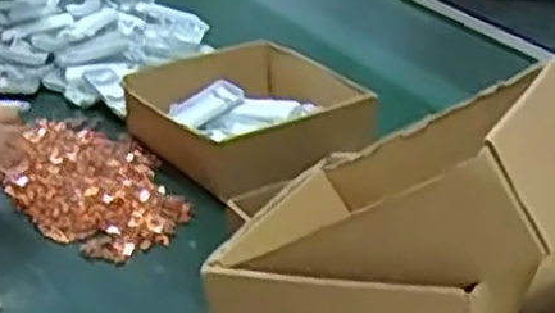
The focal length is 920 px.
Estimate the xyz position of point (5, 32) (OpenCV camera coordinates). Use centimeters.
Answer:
(-34.5, -15.6, 117.5)

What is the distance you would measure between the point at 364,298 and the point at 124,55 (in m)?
0.730

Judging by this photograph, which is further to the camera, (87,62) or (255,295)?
(87,62)

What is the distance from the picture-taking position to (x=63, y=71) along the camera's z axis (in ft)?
3.767

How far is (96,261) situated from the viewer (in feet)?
2.717

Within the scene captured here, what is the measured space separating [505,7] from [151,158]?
0.782 meters

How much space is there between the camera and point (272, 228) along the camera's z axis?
0.652m

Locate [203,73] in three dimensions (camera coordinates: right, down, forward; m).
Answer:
(-0.088, -0.098, 1.098)

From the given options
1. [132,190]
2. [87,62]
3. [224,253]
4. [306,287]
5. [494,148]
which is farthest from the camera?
[87,62]

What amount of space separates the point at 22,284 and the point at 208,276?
29.5 cm

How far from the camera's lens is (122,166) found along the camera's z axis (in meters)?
0.972

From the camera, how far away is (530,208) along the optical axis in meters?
0.477

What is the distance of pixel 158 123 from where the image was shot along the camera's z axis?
3.237 ft

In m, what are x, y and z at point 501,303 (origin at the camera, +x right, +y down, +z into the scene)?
(0.131, 0.086, 0.536)

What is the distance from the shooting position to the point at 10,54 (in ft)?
3.849

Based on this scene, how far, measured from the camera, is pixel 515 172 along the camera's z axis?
1.563ft

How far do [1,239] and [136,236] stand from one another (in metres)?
0.126

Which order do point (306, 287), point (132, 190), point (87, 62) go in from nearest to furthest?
point (306, 287)
point (132, 190)
point (87, 62)

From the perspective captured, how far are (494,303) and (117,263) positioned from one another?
1.333ft

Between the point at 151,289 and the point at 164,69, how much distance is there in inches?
13.85

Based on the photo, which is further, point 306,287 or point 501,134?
point 306,287

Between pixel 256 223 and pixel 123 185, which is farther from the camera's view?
pixel 123 185

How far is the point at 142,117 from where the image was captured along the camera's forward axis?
1.009m
